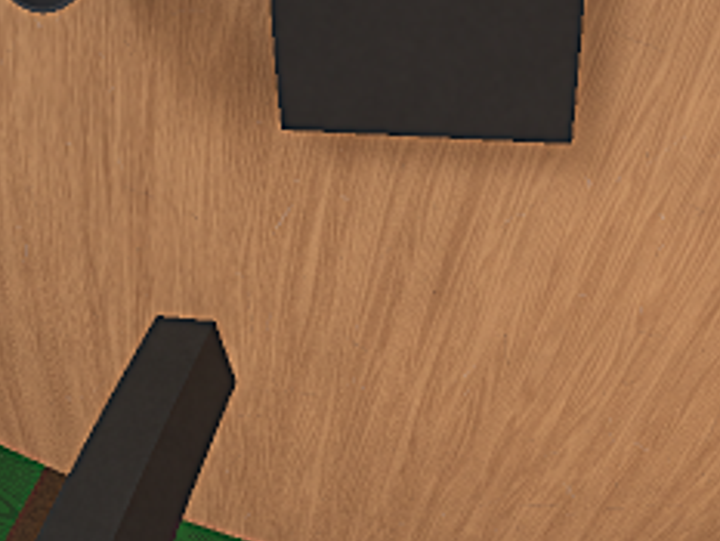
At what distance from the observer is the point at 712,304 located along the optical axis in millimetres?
451

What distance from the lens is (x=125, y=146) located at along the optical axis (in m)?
0.47

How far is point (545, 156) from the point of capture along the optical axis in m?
0.41

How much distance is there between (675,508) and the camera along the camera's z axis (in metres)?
0.60

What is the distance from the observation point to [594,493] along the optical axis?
23.55 inches

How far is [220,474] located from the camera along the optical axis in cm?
68.5

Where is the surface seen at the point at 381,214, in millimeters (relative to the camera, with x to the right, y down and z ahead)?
(14, -36, 460)

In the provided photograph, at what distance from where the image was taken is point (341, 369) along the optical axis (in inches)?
21.84

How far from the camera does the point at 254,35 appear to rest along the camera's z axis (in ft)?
1.32

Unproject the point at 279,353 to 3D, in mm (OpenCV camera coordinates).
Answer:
(-64, 66, 559)

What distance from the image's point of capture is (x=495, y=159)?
1.372ft
